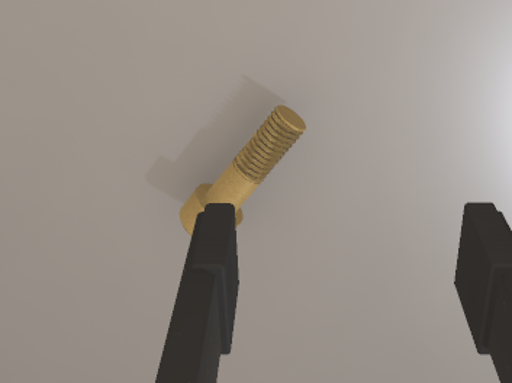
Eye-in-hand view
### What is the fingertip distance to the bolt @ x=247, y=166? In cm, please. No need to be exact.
Around 14 centimetres to the bolt @ x=247, y=166.

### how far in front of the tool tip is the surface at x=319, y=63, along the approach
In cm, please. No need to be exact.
That'd be 14 centimetres.

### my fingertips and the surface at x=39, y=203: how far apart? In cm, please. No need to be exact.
approx 21 centimetres

